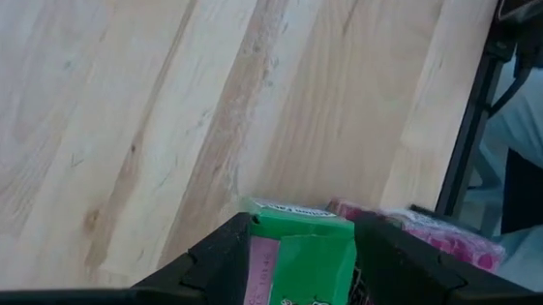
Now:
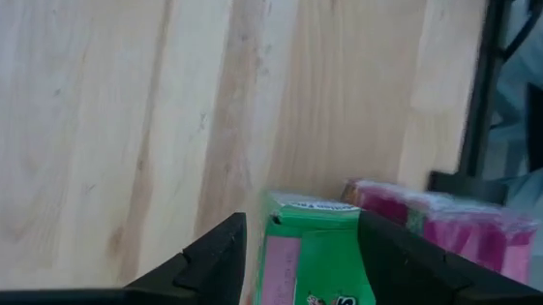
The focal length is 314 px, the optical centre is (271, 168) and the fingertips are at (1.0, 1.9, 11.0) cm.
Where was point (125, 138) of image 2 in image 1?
[123, 122]
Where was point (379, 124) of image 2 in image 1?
[370, 152]
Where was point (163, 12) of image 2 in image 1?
[185, 11]
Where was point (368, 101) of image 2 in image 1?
[362, 128]
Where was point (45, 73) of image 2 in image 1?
[60, 44]
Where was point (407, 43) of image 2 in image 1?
[405, 83]
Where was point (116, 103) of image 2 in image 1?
[122, 86]
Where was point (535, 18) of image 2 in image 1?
[520, 82]
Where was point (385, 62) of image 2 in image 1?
[384, 96]
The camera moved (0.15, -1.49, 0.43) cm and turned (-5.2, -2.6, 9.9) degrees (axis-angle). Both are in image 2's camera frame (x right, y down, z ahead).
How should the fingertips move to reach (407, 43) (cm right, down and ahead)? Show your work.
Match in image 1: (405, 83)
Lens distortion: small
With the camera's turn undone = (405, 83) rotated by (5.2, 2.6, -9.9) degrees = (407, 25)
Parallax in y = 25 − 43 = -18 px
Pixels from centre = 25 − 168 = -143 px
Depth = (focal length × move down − pixels from centre × move ahead) / parallax = (314 × (-1.49) − (-143) × 0.43) / (-18) = (-467.86 − (-61.49)) / (-18) = -406.37 / (-18) = 22.6 cm
Right of the camera = (x − centre x) × depth / focal length = (407 − 271) × 22.6 / 314 = 9.8 cm
Down from the camera = (y − centre y) × depth / focal length = (43 − 168) × 22.6 / 314 = -9.0 cm
Offset = (right, down, depth) − fingertips = (9.8, -9.0, 22.6) − (1.0, 1.9, 11.0) = (8.8, -10.9, 11.6) cm
Is that point where the fingertips would close? no
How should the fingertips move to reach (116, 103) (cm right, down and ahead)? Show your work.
Match in image 1: (122, 86)
Lens distortion: small
With the camera's turn undone = (122, 86) rotated by (5.2, 2.6, -9.9) degrees = (121, 83)
Parallax in y = 83 − 103 = -20 px
Pixels from centre = 83 − 168 = -85 px
Depth = (focal length × move down − pixels from centre × move ahead) / parallax = (314 × (-1.49) − (-85) × 0.43) / (-20) = (-467.86 − (-36.55)) / (-20) = -431.31 / (-20) = 21.6 cm
Right of the camera = (x − centre x) × depth / focal length = (116 − 271) × 21.6 / 314 = -10.7 cm
Down from the camera = (y − centre y) × depth / focal length = (103 − 168) × 21.6 / 314 = -4.5 cm
Offset = (right, down, depth) − fingertips = (-10.7, -4.5, 21.6) − (1.0, 1.9, 11.0) = (-11.7, -6.4, 10.6) cm
Is that point where the fingertips would close? no
